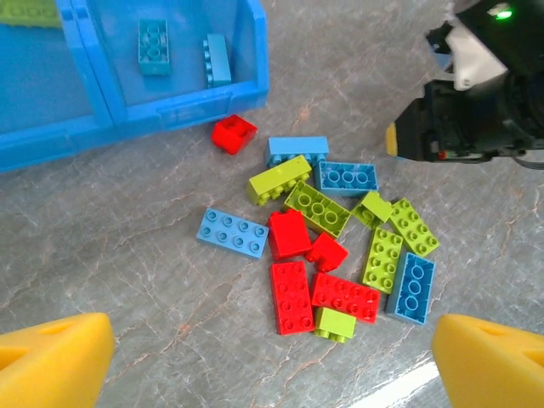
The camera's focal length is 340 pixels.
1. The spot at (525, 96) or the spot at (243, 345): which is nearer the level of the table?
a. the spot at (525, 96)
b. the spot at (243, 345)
b. the spot at (243, 345)
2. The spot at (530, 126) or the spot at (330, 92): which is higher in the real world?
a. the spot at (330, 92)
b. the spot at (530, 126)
b. the spot at (530, 126)
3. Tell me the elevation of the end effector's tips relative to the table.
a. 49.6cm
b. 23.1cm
b. 23.1cm
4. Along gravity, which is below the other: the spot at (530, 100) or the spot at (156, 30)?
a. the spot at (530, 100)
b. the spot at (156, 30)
b. the spot at (156, 30)
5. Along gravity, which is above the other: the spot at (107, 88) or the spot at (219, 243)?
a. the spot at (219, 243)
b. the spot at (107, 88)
b. the spot at (107, 88)
